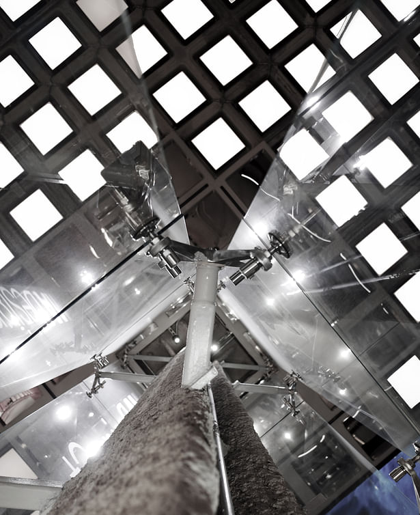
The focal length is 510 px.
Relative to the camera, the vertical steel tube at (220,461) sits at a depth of 104.1 inches.
